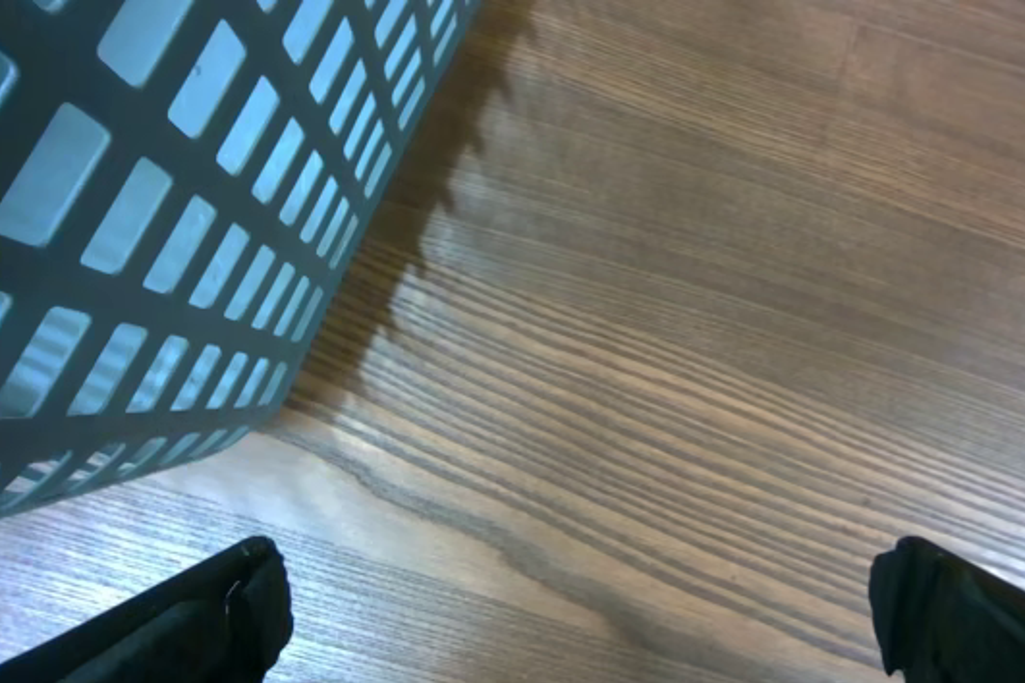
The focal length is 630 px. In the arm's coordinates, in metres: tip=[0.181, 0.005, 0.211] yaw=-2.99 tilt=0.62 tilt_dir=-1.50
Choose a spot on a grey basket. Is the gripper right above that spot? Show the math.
Grey basket: at (192, 124)
Spot straight below the gripper: (565, 486)
Offset right in the picture ≈ -0.093 m
Offset up in the picture ≈ 0.094 m
Picture right, in the arm's axes = (cos(yaw), sin(yaw)) = (cos(-2.99), sin(-2.99)) = (-0.989, -0.151)
Picture up, in the arm's axes = (-sin(yaw), cos(yaw)) = (0.151, -0.989)
Move = offset right * picture right + offset up * picture up = -0.093 * (-0.989, -0.151) + 0.094 * (0.151, -0.989) = (0.106, -0.079) m
Target = tip + move = (0.181, 0.005) + (0.106, -0.079) = (0.287, -0.074) m
Length of the move = sqrt(0.106^2 + (-0.079)^2) = 0.132 m
Lined up (within 0.02 m)? 0.132 >= 0.02, so no
